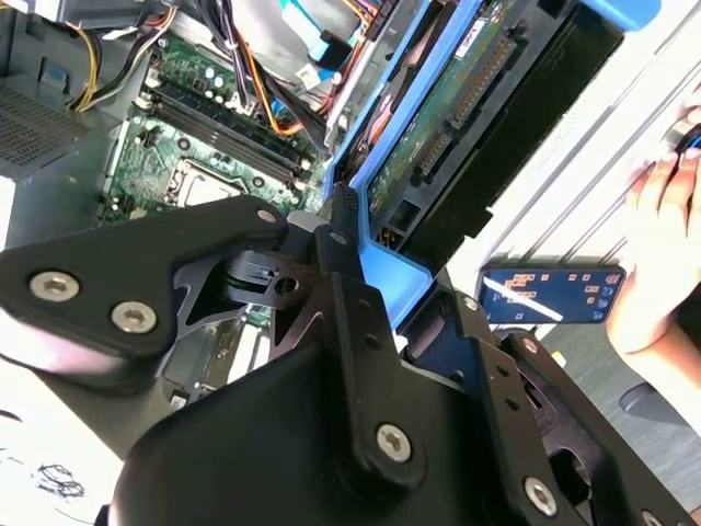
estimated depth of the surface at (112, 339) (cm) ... 6
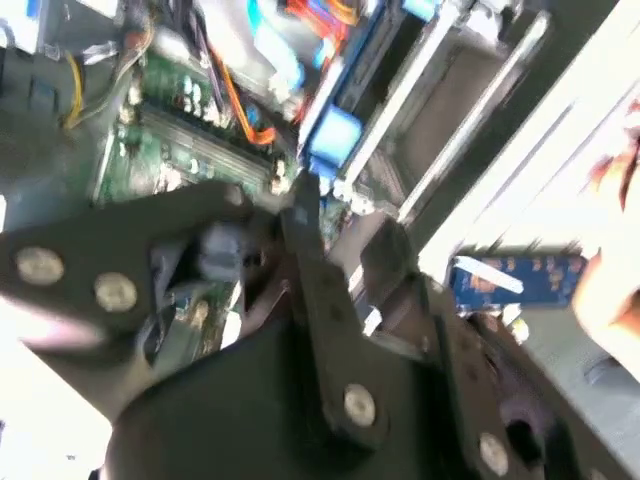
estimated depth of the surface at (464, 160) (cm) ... 23
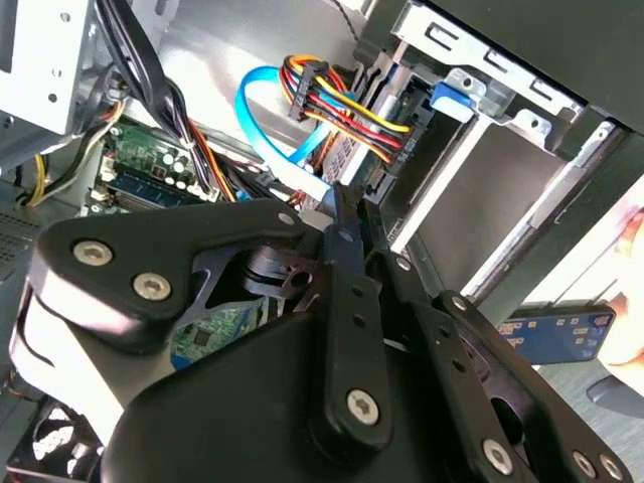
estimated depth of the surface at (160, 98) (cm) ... 21
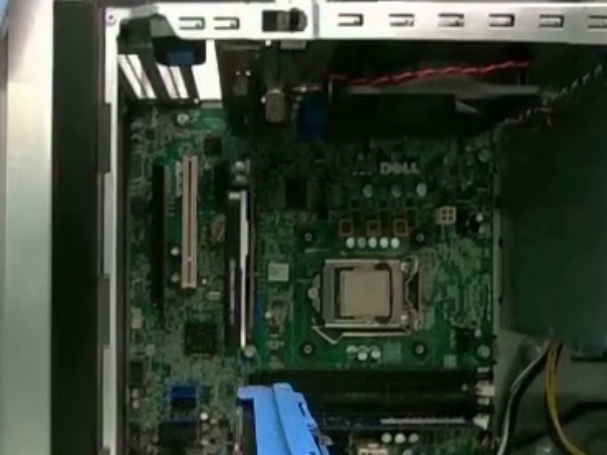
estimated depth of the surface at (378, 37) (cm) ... 29
